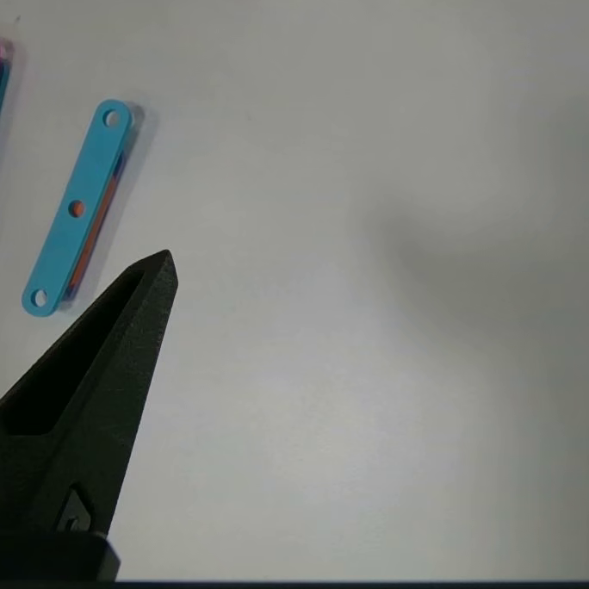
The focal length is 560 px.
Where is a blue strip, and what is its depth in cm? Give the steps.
Position in the image: (105, 139)
Edge pixels: (36, 315), (120, 102)
Apparent size = sqrt((120 - 36)^2 + (315 - 102)^2) = 229 px
Real size: about 11.8 cm
Distance from the camera = focal length * real size / apparent size = 560 * 11.8 / 229 = 28.9 cm
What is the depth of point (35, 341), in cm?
30.2
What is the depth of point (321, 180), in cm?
27.9
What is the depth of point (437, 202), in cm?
26.9
